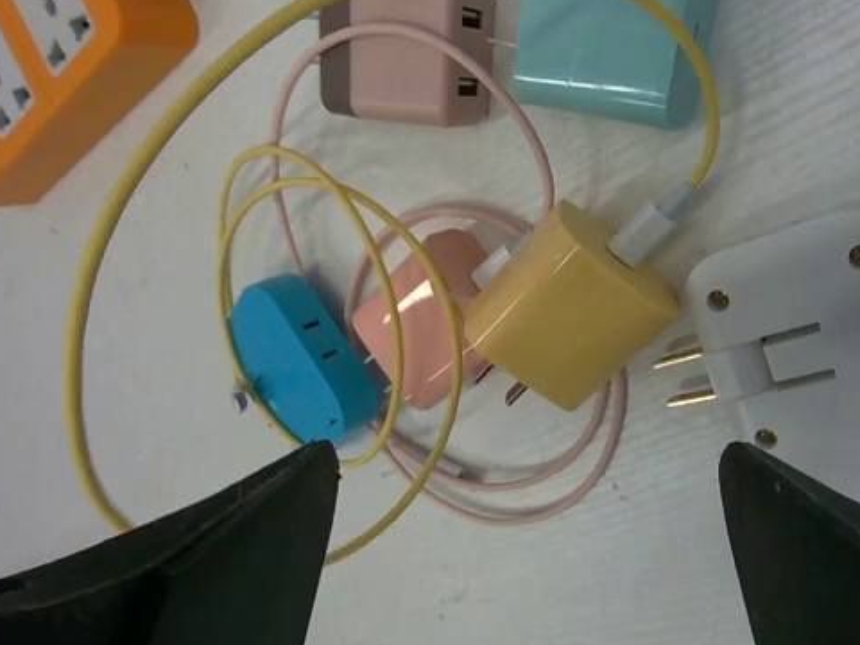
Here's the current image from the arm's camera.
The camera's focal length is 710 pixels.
**Would the yellow plug be cut away before the middle if you cropped the photo bit by bit from its right side?**
yes

**If the white adapter seen at 819,353 is towed to the right on screen, is it being pulled toward the orange socket strip?**
no

**Suppose the yellow plug is pushed on its left side, camera view. Does it slide toward the white adapter seen at 819,353?**
yes

**Would the NumPy slice img[:, img.shape[1] // 2:] include the orange socket strip?**
no

